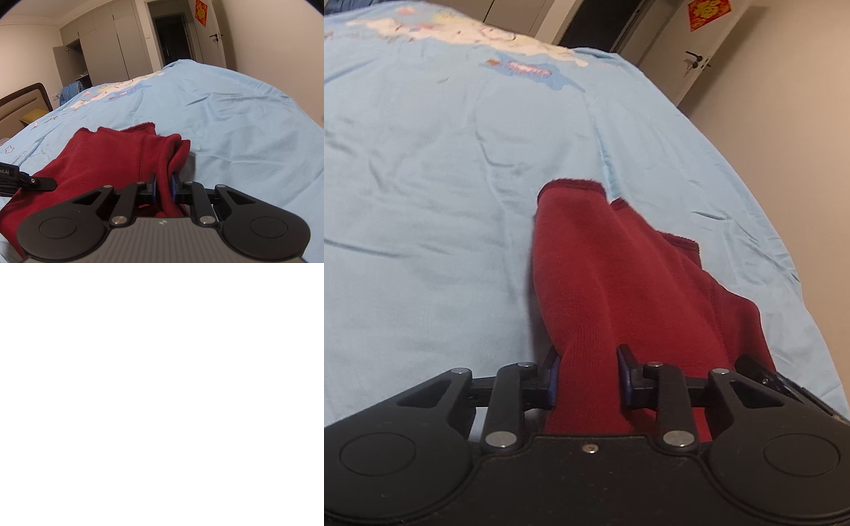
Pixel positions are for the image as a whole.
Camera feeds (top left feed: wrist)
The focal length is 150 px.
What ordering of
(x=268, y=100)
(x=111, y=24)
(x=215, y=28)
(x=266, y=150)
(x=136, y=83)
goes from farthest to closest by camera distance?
(x=111, y=24) > (x=215, y=28) > (x=136, y=83) > (x=268, y=100) > (x=266, y=150)

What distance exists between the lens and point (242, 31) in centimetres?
143.2

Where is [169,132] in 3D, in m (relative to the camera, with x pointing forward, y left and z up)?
(0.281, -0.010, 0.015)

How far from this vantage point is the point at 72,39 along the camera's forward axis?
2.198 metres

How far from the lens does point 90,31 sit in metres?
2.143

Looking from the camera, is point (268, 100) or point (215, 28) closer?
point (268, 100)

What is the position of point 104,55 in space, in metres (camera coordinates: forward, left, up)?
(2.424, 1.168, 1.692)

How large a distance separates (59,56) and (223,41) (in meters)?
3.264

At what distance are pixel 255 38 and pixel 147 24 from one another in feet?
6.298

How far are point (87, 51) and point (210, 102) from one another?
10.314 feet

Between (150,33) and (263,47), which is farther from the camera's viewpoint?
(150,33)

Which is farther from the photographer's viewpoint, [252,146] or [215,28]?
[215,28]

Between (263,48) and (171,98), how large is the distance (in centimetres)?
167.7

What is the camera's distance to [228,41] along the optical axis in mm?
1927

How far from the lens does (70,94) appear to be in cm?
229.8

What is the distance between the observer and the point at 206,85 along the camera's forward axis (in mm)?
464

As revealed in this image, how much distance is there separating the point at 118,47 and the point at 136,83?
2.044 m

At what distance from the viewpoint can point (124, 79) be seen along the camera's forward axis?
2.681 meters

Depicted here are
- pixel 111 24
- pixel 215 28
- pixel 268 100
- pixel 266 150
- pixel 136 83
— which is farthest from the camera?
pixel 111 24

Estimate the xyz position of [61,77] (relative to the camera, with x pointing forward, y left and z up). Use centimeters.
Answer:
(230.0, 209.6, 128.7)

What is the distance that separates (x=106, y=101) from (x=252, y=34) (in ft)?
6.263

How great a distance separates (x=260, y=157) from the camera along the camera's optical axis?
0.157 metres

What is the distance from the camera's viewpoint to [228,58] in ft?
7.198
